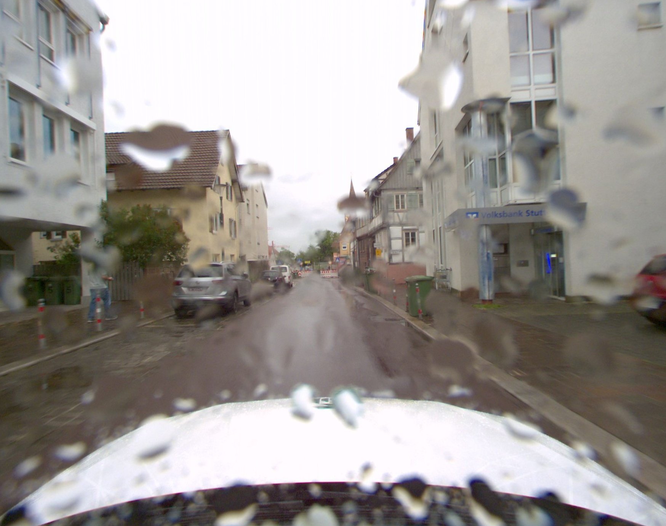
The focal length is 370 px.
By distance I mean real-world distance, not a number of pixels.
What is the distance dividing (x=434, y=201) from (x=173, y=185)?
594 inches

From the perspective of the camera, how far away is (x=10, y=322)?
9.58 m

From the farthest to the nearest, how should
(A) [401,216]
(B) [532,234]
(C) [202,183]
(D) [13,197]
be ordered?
(A) [401,216], (C) [202,183], (B) [532,234], (D) [13,197]

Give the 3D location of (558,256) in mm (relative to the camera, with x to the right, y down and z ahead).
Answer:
(7905, -250, 13189)

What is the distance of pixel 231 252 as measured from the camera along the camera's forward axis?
2852 centimetres

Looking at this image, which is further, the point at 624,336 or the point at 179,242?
the point at 179,242

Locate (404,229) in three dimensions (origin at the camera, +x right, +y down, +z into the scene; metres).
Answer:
(5.05, -2.35, 26.29)

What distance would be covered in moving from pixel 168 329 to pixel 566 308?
10.4m

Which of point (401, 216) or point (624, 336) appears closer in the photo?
point (624, 336)

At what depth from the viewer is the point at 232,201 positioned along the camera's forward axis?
29633mm

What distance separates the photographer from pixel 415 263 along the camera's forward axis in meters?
26.2

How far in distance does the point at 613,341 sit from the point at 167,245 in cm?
1428

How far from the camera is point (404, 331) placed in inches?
317

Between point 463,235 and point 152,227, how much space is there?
1216 centimetres

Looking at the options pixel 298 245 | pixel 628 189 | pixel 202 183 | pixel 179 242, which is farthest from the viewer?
pixel 298 245

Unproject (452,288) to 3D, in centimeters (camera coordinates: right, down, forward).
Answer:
(476, 101, 1487)

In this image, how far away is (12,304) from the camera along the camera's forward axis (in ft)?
41.5

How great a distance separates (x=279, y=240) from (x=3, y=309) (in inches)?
1565

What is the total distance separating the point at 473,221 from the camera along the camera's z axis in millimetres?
10547

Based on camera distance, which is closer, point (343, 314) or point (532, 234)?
point (343, 314)

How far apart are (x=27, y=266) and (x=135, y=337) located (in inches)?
388

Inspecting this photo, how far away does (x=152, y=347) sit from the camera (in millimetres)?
6676

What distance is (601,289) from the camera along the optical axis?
35.4ft
